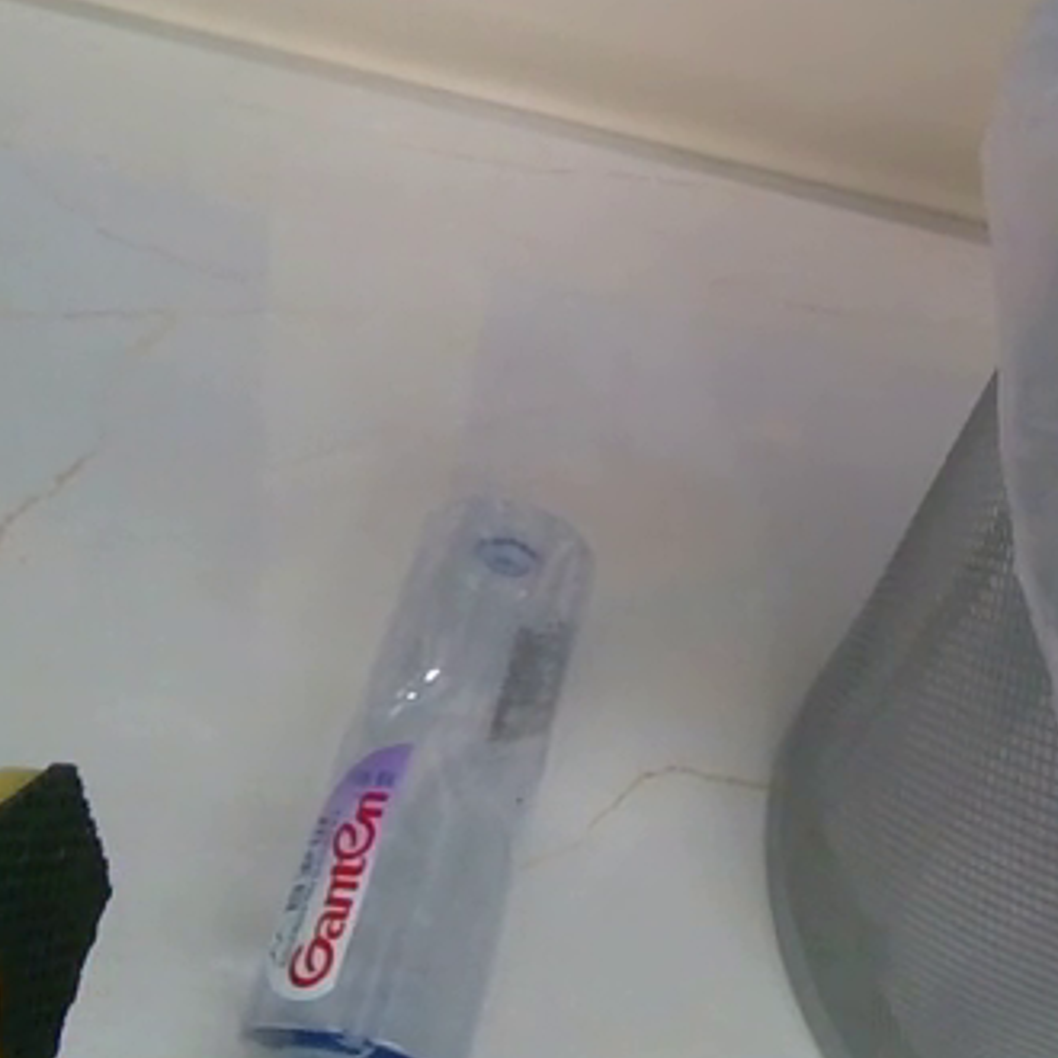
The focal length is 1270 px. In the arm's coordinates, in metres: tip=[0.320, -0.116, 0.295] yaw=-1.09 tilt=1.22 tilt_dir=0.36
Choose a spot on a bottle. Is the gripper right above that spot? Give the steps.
Bottle: pixel (363, 1005)
Spot straight below the gripper: below the picture
Error right in the picture ≈ -0.012 m
Error up in the picture ≈ 0.050 m
Picture right, in the arm's axes = (cos(yaw), sin(yaw)) = (cos(-1.09), sin(-1.09)) = (0.462, -0.887)
Picture up, in the arm's axes = (-sin(yaw), cos(yaw)) = (0.887, 0.462)
Move = error right × picture right + error up × picture up = -0.012 × (0.462, -0.887) + 0.050 × (0.887, 0.462) = (0.039, 0.034) m
Target = tip + move = (0.320, -0.116) + (0.039, 0.034) = (0.359, -0.082) m
Length of the move = √(0.039² + 0.034²) = 0.052 m
Lined up (within 0.02 m)? 0.052 ≥ 0.02, so no
